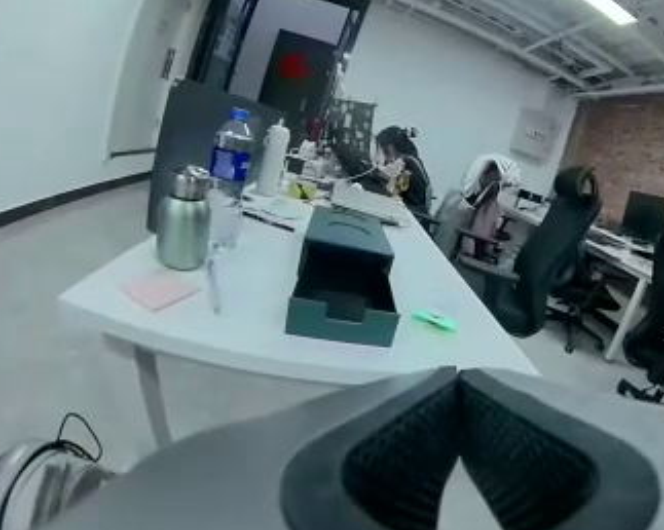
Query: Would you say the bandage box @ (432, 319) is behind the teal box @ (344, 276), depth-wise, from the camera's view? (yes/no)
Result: no
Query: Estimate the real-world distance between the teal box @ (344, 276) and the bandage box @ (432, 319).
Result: 169 mm
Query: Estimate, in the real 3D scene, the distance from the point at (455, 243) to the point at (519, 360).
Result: 1618 mm
